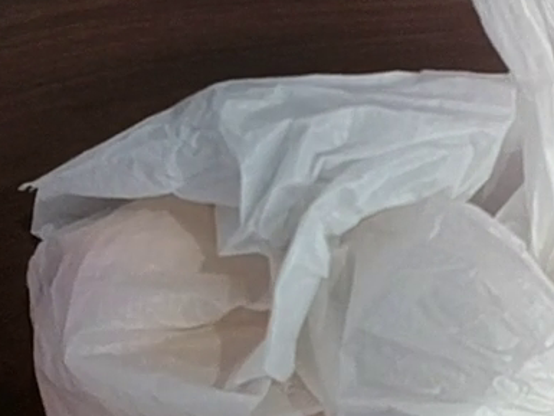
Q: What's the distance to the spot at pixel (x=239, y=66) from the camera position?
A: 23.7 centimetres.
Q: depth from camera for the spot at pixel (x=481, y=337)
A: 8.4 centimetres.
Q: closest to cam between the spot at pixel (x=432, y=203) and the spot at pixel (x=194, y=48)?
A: The spot at pixel (x=432, y=203).
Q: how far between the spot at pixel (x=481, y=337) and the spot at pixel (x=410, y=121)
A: 5.3 centimetres.
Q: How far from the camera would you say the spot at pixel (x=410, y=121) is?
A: 11.0 centimetres.
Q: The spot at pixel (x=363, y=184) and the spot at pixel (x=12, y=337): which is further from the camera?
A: The spot at pixel (x=12, y=337).
